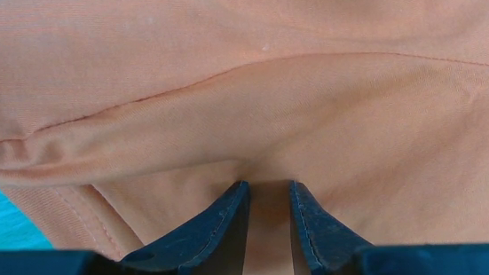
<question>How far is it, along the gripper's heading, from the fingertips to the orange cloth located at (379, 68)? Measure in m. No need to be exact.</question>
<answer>0.04</answer>
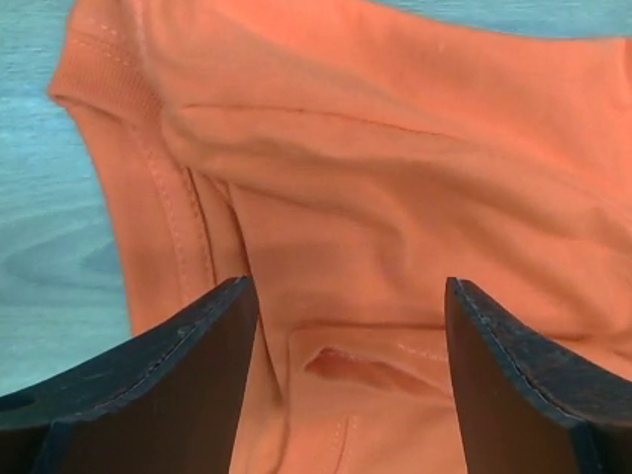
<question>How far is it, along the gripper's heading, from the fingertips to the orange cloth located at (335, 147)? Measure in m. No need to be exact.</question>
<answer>0.04</answer>
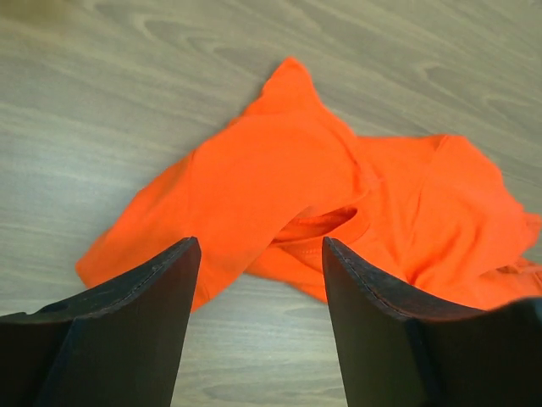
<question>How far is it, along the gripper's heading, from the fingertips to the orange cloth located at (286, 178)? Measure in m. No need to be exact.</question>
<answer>0.11</answer>
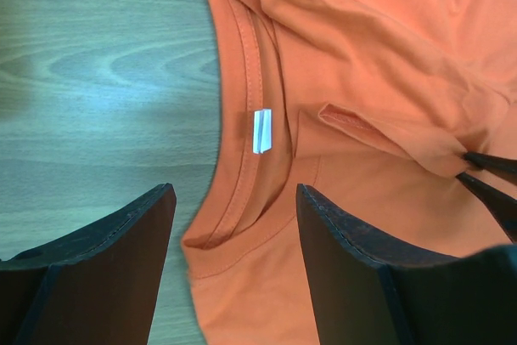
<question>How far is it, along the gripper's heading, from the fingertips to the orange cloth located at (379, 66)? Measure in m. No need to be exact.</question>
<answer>0.12</answer>
